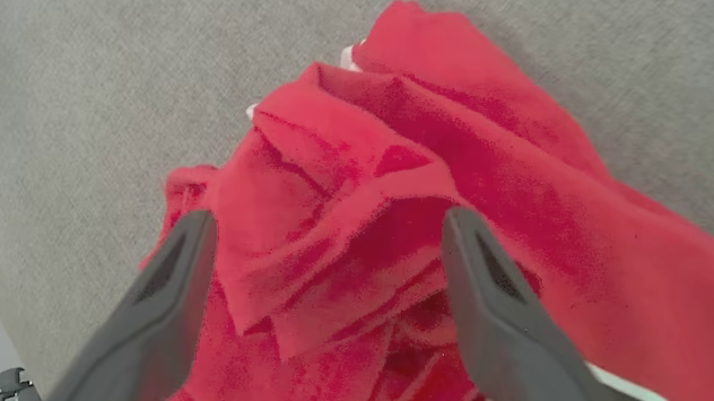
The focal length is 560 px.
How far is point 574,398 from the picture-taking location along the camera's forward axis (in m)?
0.075

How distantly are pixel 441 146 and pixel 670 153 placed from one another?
0.235 ft

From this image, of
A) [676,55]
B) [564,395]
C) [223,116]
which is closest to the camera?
[564,395]

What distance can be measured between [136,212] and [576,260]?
20.0cm

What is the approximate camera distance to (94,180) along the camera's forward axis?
0.277 meters

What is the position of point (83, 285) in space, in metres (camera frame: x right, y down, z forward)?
(-0.136, 0.042, 0.274)

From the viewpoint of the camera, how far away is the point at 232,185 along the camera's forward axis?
134 millimetres

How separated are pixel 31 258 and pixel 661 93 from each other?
303 mm

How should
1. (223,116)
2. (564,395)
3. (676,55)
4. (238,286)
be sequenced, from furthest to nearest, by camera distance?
(223,116) → (676,55) → (238,286) → (564,395)

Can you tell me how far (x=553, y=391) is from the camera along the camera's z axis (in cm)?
7.6

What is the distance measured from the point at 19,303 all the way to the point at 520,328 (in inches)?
11.66

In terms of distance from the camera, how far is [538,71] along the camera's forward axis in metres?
0.185

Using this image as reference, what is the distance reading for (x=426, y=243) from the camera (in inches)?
4.83

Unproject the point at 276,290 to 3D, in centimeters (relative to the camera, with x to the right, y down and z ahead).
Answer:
(-1.7, 1.9, 12.1)

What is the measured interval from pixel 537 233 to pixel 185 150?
16.8 centimetres

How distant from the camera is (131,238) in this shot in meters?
0.261

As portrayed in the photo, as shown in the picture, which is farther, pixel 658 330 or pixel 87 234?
pixel 87 234

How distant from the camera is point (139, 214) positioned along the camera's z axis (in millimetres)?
260

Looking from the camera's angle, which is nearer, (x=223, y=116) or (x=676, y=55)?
(x=676, y=55)

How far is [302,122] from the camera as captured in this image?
135mm

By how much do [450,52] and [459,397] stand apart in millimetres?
99

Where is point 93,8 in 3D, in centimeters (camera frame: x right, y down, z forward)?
(-14.9, -10.8, 29.3)

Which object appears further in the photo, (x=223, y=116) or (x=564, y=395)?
(x=223, y=116)
